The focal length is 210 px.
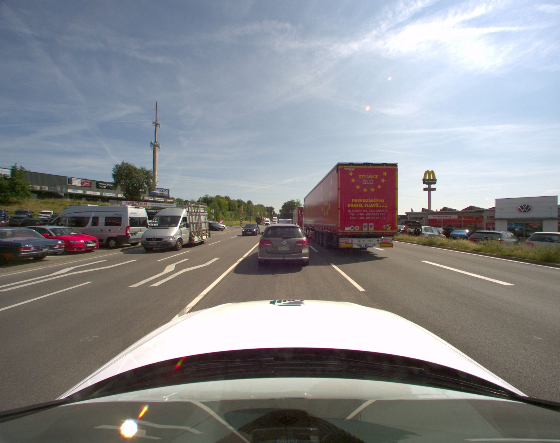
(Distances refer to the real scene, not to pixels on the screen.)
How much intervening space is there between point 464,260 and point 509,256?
2076mm

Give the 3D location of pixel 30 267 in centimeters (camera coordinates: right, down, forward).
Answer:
(-927, 169, 765)

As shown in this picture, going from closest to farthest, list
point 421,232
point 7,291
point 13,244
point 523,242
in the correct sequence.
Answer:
1. point 7,291
2. point 13,244
3. point 523,242
4. point 421,232

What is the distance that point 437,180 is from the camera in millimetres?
46481

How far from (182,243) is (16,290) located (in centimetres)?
727

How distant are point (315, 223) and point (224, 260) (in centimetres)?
799

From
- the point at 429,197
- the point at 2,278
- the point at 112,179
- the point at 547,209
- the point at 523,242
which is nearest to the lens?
the point at 2,278

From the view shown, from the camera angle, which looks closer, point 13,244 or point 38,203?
point 13,244

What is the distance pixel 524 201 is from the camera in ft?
75.4

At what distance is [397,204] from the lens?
884 centimetres

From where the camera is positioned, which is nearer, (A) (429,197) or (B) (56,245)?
(B) (56,245)

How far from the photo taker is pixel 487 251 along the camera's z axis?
939 centimetres

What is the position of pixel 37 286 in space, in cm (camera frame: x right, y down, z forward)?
(-629, 167, 534)

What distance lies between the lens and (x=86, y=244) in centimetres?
1127

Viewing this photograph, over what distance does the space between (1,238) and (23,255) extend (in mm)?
1173

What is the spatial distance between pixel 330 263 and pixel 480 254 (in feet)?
24.1

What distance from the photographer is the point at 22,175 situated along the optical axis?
1818 inches

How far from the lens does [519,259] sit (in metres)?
7.92

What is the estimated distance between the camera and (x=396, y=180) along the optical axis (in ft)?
29.0

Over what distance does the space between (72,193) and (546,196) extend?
3713 inches

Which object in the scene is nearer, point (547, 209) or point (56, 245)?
point (56, 245)

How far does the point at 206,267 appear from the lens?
713 cm

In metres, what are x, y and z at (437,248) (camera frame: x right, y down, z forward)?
(8.34, 1.53, 11.38)
